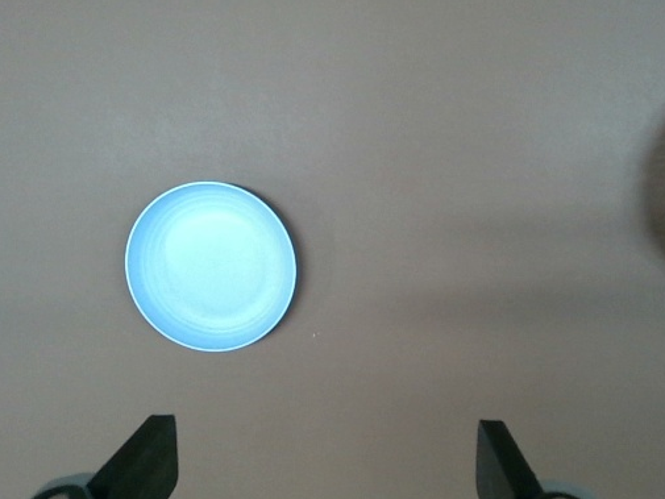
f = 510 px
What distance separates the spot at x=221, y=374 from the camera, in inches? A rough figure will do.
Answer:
approximately 25 in
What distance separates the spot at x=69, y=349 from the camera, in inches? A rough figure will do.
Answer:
approximately 26 in
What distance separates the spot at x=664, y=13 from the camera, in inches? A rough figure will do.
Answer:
approximately 21 in
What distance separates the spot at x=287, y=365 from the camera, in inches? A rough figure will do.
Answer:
approximately 25 in
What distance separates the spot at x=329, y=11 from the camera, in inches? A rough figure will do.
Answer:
approximately 22 in
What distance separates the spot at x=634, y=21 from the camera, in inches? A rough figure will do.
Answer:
approximately 21 in
